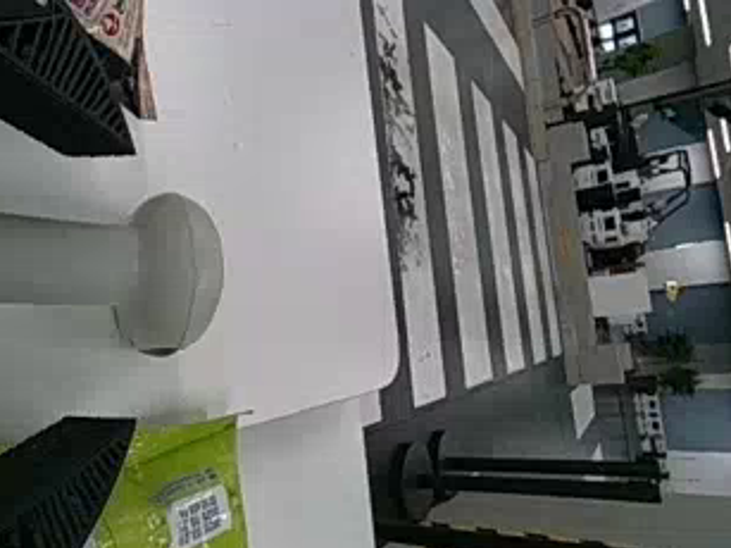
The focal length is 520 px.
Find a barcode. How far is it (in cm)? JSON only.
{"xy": [198, 515], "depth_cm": 23.0}
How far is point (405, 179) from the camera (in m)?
2.583
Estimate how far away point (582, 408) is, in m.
6.372
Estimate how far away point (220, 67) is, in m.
0.342
